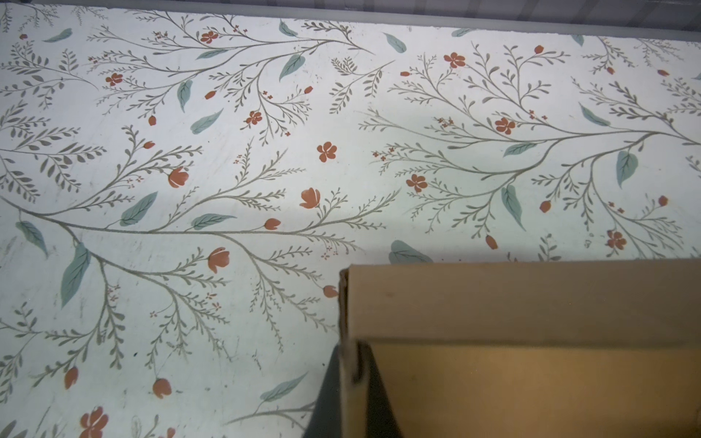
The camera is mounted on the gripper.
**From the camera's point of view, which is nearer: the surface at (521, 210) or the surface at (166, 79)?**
The surface at (521, 210).

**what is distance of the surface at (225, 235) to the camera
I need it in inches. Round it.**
7 in.

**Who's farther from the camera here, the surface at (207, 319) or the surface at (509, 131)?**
The surface at (509, 131).

